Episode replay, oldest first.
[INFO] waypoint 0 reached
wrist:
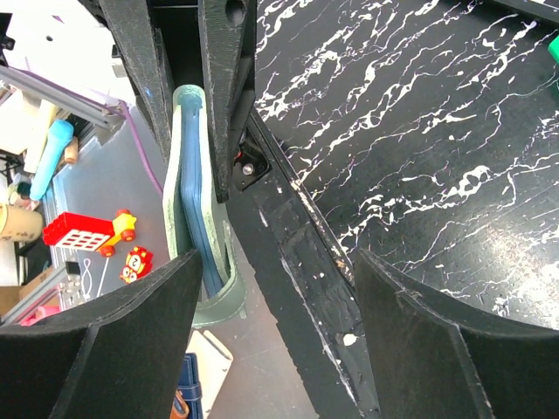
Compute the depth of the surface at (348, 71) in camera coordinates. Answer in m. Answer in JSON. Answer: {"result_m": 0.527}
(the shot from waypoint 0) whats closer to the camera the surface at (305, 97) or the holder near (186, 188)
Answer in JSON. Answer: {"result": "holder near (186, 188)"}
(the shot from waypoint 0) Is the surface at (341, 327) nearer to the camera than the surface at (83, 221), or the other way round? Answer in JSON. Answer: {"result": "surface at (341, 327)"}
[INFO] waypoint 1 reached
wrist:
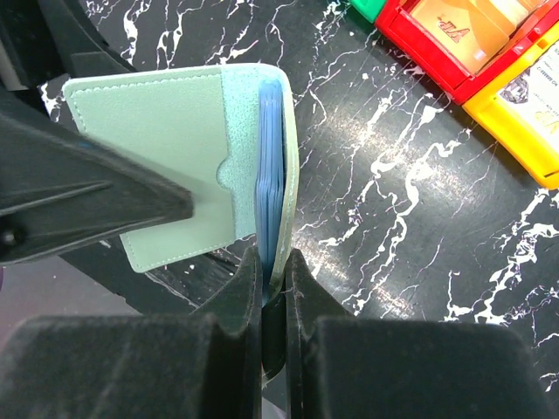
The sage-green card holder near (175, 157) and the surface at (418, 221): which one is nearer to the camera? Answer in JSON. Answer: {"result": "sage-green card holder near (175, 157)"}
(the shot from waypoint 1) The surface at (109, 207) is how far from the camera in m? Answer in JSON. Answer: {"result_m": 0.144}
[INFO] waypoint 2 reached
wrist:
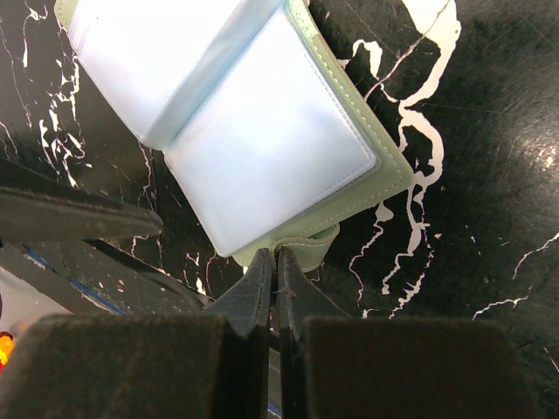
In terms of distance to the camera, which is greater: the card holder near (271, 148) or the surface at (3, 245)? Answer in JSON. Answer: {"result": "surface at (3, 245)"}
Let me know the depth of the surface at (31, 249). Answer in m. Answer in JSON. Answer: {"result_m": 0.342}
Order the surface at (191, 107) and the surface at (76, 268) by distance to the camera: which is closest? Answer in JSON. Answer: {"result": "surface at (191, 107)"}
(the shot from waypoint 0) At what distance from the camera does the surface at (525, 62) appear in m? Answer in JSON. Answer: {"result_m": 0.412}
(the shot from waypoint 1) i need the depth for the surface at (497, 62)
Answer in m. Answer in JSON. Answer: {"result_m": 0.296}
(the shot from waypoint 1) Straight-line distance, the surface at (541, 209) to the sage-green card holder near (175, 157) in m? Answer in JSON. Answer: {"result_m": 0.385}
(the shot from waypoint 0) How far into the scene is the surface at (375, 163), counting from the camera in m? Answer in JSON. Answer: {"result_m": 0.473}
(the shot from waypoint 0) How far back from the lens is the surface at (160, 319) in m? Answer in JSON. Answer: {"result_m": 0.100}
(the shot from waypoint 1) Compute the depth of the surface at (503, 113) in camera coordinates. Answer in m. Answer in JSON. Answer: {"result_m": 0.314}
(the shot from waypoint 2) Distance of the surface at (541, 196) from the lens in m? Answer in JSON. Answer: {"result_m": 0.108}
